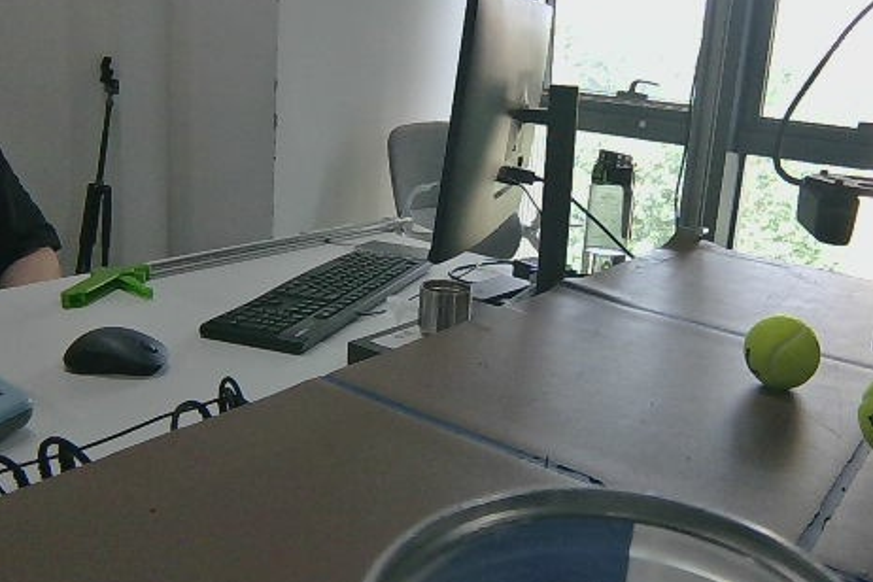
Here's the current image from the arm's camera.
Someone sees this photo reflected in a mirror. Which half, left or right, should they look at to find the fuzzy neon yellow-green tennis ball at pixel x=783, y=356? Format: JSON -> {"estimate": "left"}
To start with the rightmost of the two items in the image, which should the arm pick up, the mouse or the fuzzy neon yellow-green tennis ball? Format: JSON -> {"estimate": "the fuzzy neon yellow-green tennis ball"}
